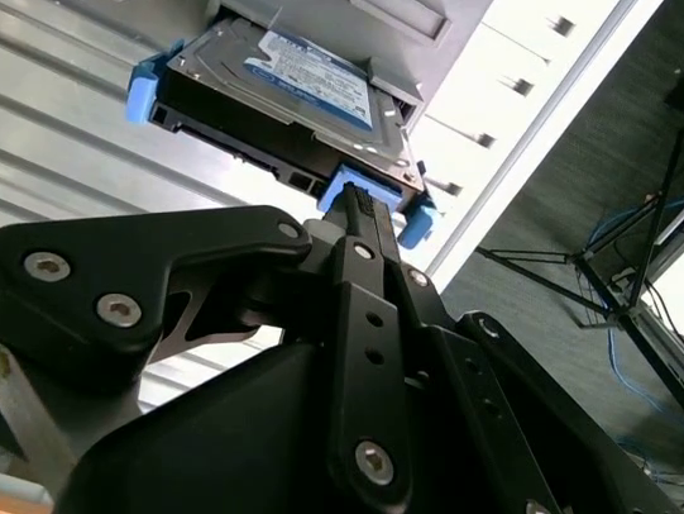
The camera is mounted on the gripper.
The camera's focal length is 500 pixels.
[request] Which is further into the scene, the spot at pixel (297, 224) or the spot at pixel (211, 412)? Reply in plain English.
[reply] The more distant is the spot at pixel (297, 224).
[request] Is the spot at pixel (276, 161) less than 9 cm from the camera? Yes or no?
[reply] no
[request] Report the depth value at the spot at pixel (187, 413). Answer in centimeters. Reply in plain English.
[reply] 6.8 cm or so.
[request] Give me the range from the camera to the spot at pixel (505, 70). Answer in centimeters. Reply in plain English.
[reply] Its depth is about 31.2 cm.
